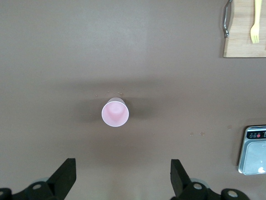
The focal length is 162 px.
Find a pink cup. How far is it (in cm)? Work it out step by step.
Position in the image: (115, 112)
Endpoints: (102, 119), (126, 106)
Apparent size = √((126 - 102)² + (119 - 106)²) = 27 px
True size ≈ 8.0 cm
Distance from the camera = focal length · true size / apparent size = 162 · 8.0 / 27 = 48.0 cm
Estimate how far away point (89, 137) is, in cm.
55.5
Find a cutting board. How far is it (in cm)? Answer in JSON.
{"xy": [241, 41], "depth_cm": 49.9}
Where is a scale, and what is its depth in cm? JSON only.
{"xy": [253, 152], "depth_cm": 60.4}
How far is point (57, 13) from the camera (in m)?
0.440
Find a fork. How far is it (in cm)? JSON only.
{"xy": [255, 25], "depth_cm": 48.2}
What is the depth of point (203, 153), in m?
0.619
